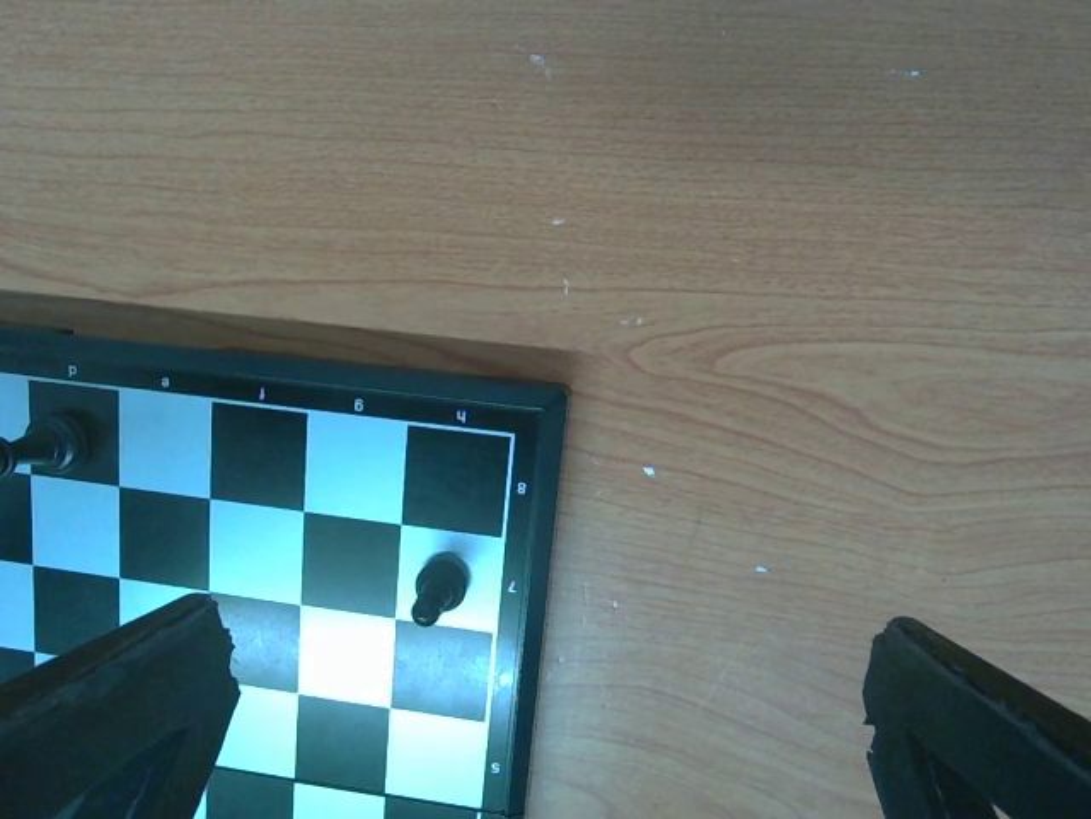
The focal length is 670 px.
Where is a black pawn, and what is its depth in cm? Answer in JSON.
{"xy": [445, 579], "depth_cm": 20.2}
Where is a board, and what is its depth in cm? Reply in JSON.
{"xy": [285, 487], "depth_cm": 20.9}
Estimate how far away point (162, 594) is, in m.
0.22
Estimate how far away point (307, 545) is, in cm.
21.1
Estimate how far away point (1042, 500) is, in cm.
20.2
